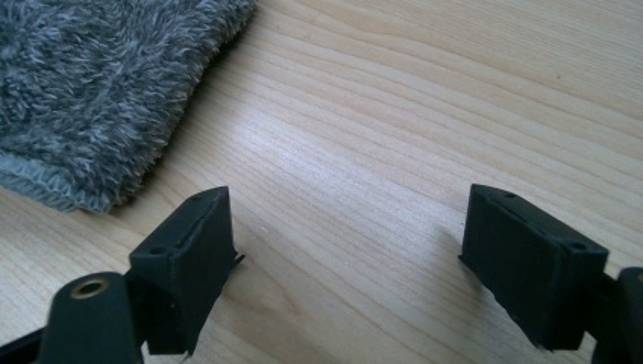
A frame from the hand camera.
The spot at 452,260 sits 0.120 m from the camera.
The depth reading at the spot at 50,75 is 0.144 m.
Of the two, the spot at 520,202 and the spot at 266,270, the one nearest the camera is the spot at 520,202.
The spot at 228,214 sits 0.092 m from the camera.
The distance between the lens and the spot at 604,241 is 0.119 m.
